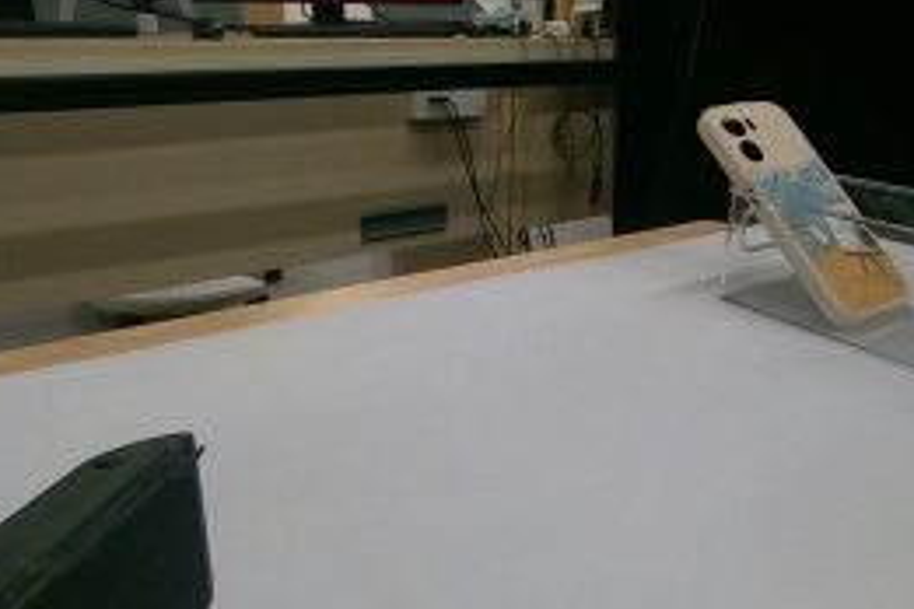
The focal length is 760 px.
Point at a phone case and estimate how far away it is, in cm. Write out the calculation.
Position in the image: (845, 267)
Edges: (732, 106), (878, 316)
Span in pixels = √((878 - 732)² + (316 - 106)²) = 256 px
True span ≈ 16.7 cm
Distance from the camera = focal length × true span / span in pixels = 760 × 16.7 / 256 = 49.6 cm
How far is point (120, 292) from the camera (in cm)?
140.3
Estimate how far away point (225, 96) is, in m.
1.075
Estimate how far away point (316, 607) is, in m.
0.243
